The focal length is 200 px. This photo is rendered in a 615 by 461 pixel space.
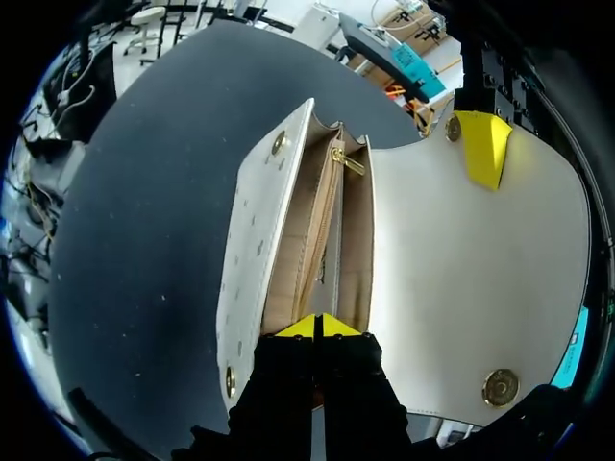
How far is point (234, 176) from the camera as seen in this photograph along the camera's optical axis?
20.3cm

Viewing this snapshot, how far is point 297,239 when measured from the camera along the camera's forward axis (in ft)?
0.326

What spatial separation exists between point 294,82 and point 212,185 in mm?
266

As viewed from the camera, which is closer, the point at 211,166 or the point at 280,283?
the point at 280,283

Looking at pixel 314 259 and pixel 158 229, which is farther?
pixel 158 229

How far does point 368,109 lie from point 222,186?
396mm

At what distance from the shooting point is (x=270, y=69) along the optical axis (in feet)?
0.888

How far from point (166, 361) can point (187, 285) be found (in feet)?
0.264

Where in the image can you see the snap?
(500, 387)

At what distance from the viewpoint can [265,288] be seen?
0.290 feet

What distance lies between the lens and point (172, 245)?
0.154 meters

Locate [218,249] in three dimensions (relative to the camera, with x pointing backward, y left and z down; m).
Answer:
(-0.179, 0.096, 0.010)

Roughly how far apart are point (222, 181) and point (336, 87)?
352mm

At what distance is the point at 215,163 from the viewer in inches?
7.60

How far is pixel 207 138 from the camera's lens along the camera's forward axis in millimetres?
191

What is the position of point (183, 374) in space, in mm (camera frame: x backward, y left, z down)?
(-127, 127, 127)

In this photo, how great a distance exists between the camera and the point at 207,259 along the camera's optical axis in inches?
6.72

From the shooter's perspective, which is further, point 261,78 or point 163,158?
point 261,78
